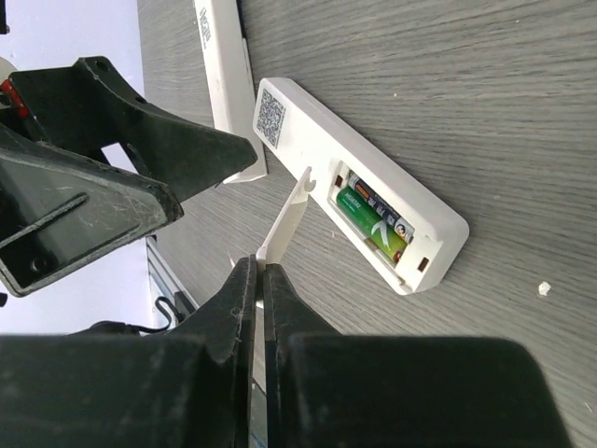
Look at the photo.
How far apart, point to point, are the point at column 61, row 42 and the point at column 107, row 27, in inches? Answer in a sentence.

The real-world distance between the point at column 61, row 42 and the point at column 107, row 27 is approximately 2.9 inches.

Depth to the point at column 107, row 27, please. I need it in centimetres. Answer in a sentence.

The point at column 107, row 27 sits 60.1 centimetres from the camera.

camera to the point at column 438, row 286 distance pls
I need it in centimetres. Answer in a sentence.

The distance from the camera to the point at column 438, row 286 is 17.5 centimetres.

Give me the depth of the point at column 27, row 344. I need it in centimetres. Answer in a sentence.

Seen from the camera, the point at column 27, row 344 lies at a depth of 3.2 centimetres.

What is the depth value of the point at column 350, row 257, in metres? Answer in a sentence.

Looking through the camera, the point at column 350, row 257 is about 0.223 metres away.

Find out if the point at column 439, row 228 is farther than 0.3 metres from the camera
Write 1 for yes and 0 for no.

0

